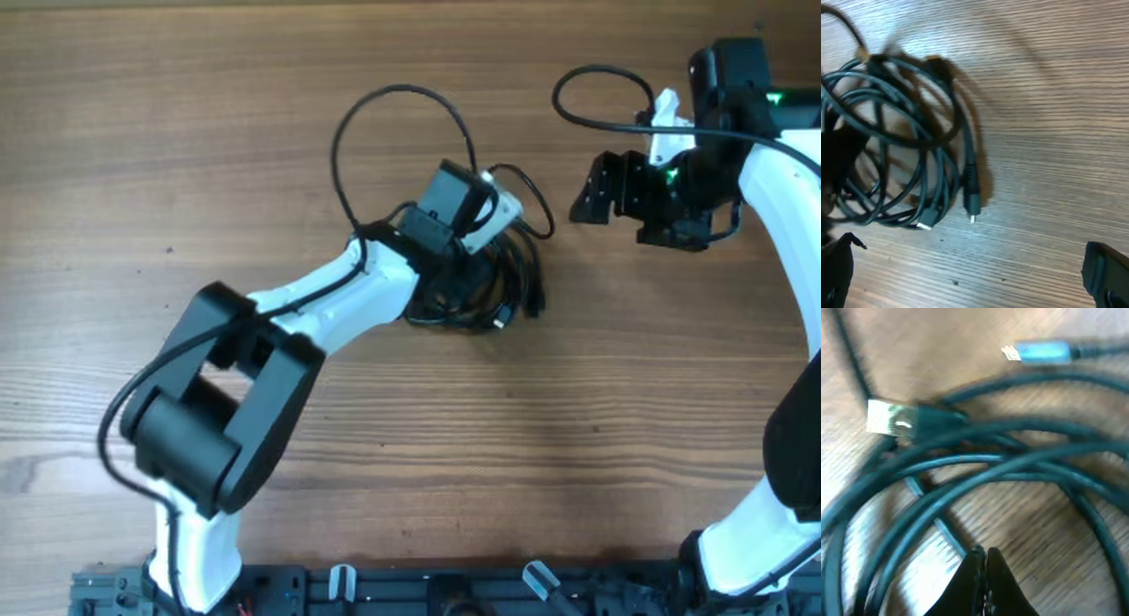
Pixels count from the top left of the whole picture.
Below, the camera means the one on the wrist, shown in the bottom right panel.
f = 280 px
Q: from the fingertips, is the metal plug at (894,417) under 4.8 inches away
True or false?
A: True
